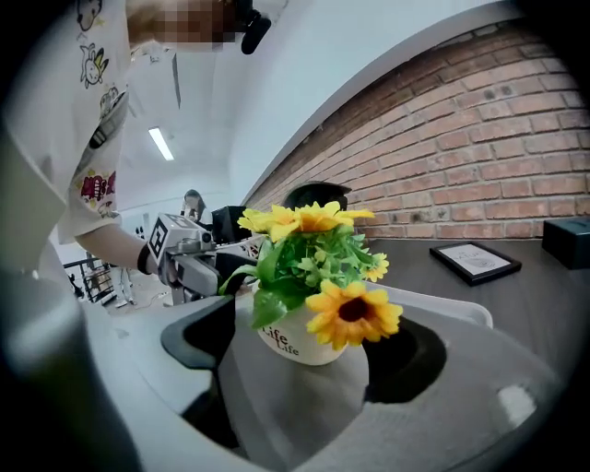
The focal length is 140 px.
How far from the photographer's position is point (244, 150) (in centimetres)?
159.8

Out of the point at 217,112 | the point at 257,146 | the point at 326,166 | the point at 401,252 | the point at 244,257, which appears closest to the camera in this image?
the point at 244,257

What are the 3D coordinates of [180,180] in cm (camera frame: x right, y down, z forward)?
(-289.2, -130.2, 275.3)

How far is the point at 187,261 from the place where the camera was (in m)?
0.150

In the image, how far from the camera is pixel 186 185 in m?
2.886

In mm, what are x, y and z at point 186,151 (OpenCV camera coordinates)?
(-2393, -1762, 2315)

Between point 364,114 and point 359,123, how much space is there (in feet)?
0.153

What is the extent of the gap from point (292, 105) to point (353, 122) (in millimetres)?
385

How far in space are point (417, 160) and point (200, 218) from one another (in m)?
1.882

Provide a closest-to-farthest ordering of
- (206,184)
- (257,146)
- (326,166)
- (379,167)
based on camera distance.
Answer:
(379,167) < (326,166) < (257,146) < (206,184)

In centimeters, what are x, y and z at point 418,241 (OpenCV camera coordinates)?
(43.3, 3.3, 40.8)

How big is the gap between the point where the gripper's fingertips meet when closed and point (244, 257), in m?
0.167

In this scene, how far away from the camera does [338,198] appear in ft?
1.477

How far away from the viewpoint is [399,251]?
0.390 meters

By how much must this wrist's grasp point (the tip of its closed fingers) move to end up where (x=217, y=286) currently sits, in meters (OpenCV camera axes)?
(-0.079, 0.005, 0.027)

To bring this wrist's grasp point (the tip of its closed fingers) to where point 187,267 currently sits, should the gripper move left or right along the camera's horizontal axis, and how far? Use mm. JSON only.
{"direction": "left", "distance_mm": 127}

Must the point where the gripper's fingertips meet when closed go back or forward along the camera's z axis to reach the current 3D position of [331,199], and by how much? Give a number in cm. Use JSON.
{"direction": "forward", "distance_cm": 35.0}

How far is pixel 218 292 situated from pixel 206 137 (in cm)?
327.7

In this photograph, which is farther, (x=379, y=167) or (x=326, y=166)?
(x=326, y=166)

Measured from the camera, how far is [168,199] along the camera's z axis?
105.28 inches

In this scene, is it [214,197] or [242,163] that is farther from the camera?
[214,197]

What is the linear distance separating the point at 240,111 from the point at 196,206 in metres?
1.411

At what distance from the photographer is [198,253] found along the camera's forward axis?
0.201 m

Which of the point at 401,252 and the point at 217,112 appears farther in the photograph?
the point at 217,112

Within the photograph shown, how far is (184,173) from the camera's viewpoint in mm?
2770

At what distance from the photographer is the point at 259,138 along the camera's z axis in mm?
1134

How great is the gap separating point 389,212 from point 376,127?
359 mm
